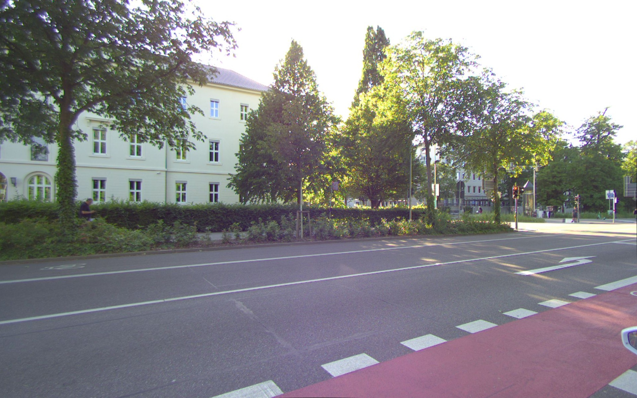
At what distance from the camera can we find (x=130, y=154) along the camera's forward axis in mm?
28570

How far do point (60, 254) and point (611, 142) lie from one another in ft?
235

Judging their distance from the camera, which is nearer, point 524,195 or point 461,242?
point 461,242

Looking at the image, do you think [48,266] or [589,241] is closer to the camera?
[48,266]

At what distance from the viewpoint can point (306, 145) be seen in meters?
14.3

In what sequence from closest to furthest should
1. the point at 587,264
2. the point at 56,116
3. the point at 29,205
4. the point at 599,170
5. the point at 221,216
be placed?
1. the point at 587,264
2. the point at 56,116
3. the point at 29,205
4. the point at 221,216
5. the point at 599,170

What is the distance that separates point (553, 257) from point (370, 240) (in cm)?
652

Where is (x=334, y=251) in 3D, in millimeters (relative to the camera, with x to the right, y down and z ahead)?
(433, 1530, 10367)

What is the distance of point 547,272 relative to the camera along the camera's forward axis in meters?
7.20

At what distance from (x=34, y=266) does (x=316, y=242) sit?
28.7 ft

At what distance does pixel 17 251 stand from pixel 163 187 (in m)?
21.6

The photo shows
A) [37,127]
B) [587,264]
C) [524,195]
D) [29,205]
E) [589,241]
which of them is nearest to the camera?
[587,264]

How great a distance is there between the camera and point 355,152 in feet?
79.8

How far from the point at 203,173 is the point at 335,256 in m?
25.9

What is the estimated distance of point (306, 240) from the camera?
13920 millimetres

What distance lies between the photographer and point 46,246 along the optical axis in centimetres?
968

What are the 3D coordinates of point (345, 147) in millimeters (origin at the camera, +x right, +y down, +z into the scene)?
(1845, -3930, 24665)

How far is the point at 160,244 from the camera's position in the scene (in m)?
11.5

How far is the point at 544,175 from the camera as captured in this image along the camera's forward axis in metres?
54.4

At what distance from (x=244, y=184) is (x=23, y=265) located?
15770 millimetres

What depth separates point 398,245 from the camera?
1184 centimetres

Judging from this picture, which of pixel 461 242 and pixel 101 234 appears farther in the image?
pixel 461 242

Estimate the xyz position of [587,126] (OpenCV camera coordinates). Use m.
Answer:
(42.71, -11.49, 52.30)
